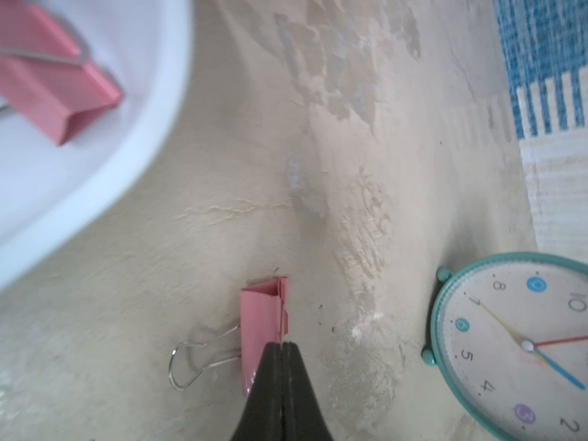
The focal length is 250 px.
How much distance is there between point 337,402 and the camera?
17.3cm

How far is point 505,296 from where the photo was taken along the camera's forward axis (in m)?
0.201

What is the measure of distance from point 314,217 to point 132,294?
0.337ft

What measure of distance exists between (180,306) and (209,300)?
0.044 feet

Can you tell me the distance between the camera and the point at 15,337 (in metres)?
0.082

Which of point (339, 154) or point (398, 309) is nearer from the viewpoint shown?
point (339, 154)

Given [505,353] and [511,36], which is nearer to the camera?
[505,353]

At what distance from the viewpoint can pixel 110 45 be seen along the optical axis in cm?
9.2

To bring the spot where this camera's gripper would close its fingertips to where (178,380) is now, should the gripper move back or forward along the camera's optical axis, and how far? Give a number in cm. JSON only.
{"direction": "forward", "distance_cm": 1.8}

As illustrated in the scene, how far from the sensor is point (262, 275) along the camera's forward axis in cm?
13.7

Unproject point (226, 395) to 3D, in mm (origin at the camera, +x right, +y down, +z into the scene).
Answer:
(-35, 84, 127)

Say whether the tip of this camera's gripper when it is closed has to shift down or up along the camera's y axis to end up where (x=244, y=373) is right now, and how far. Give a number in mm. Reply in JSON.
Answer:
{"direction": "down", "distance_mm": 24}

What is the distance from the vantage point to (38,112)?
7.2 cm

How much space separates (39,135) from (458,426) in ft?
1.320

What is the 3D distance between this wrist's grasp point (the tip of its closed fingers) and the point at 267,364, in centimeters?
1.6

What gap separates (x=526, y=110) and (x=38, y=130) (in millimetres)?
512

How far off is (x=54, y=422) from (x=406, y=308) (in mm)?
225

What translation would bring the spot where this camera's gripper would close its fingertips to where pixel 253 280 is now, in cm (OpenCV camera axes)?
(-1.8, -1.9, 3.8)

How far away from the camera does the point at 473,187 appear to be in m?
0.283

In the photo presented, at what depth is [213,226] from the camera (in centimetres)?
12.0

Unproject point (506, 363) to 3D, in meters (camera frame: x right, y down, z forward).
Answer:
(0.154, 0.097, 0.189)

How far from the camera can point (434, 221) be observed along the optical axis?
0.238 metres

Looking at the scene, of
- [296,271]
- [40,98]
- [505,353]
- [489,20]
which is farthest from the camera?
[489,20]

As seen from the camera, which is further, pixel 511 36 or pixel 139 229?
pixel 511 36

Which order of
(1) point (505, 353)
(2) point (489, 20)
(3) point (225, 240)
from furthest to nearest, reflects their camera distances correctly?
(2) point (489, 20) > (1) point (505, 353) > (3) point (225, 240)

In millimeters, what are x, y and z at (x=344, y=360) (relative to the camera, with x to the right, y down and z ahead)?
(34, 91, 175)

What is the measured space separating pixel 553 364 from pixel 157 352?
24.2 cm
